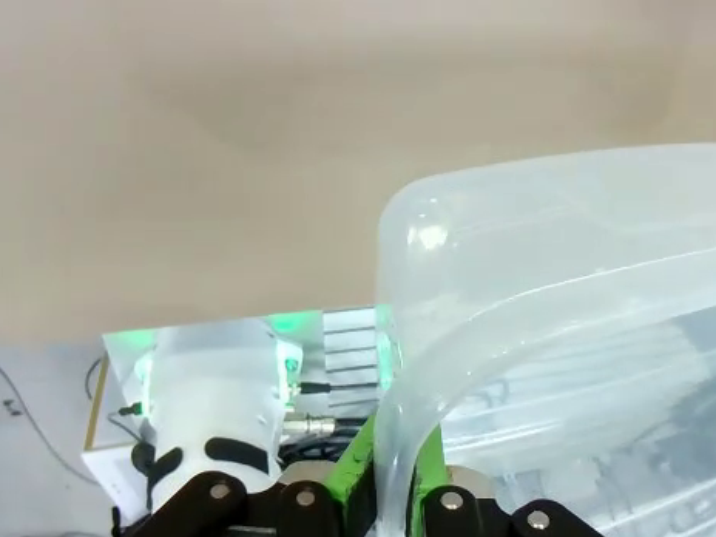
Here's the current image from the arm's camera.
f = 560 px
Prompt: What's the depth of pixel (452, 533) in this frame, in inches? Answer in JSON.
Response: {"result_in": 3.9}

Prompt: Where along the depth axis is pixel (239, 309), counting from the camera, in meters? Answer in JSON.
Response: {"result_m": 0.410}

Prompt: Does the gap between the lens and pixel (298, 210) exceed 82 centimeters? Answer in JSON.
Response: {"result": false}

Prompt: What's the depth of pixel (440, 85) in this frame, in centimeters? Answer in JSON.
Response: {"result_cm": 34.4}

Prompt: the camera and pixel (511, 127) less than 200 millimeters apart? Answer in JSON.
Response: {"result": false}

